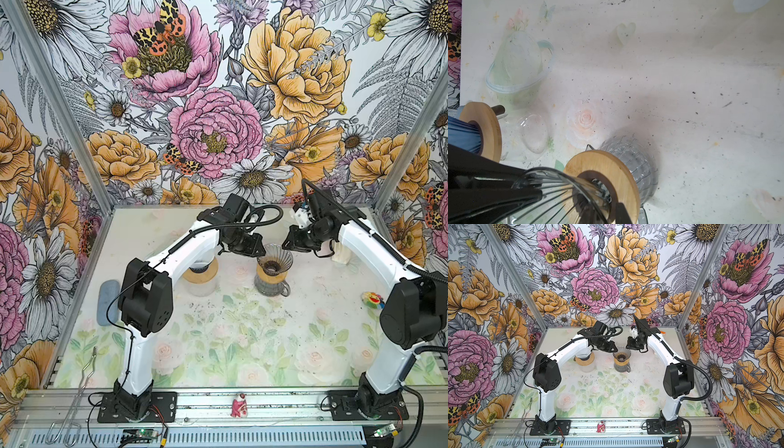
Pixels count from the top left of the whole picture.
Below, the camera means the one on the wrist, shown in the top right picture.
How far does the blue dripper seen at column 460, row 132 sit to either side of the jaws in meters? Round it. left 0.21
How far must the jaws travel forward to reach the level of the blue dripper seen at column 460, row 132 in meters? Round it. 0.13
